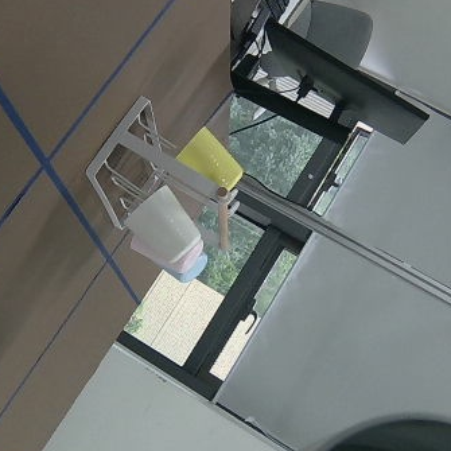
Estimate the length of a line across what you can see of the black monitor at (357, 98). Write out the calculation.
Physical span: about 31.3 cm
Endpoints: (271, 50), (415, 131)
Span in pixels = sqrt((415 - 271)^2 + (131 - 50)^2) = 165 px
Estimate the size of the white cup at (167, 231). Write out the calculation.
Physical span: about 8.2 cm
Endpoints: (144, 202), (185, 252)
Span in pixels = sqrt((185 - 144)^2 + (252 - 202)^2) = 65 px
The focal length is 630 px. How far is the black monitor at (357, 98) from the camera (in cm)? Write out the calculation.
Depth = focal length * physical span / span in pixels = 630 * 31.3 / 165 = 119.5 cm
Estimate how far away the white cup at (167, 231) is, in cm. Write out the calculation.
Depth = focal length * physical span / span in pixels = 630 * 8.2 / 65 = 79.5 cm
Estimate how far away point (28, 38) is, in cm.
55.2
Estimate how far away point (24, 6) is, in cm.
52.4
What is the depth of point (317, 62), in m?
1.088
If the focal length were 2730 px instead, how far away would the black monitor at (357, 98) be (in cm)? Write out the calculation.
Depth = focal length * physical span / span in pixels = 2730 * 31.3 / 165 = 517.9 cm
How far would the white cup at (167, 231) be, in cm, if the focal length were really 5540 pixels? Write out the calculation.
Depth = focal length * physical span / span in pixels = 5540 * 8.2 / 65 = 698.9 cm
